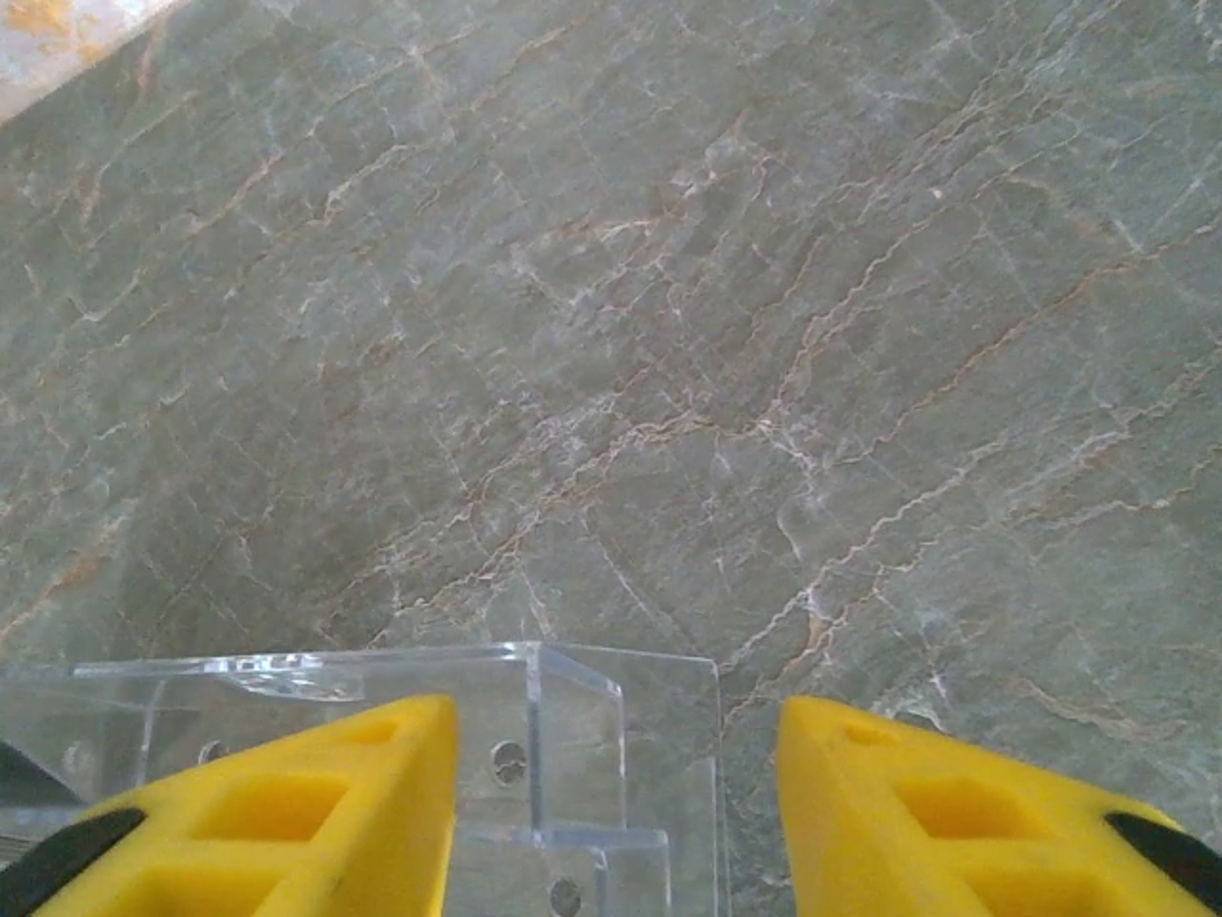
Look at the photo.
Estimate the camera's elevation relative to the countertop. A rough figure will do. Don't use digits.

eighteen centimetres

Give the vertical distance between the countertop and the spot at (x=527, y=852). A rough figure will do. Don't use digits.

zero centimetres

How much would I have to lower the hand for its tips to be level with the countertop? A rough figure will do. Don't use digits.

nine centimetres

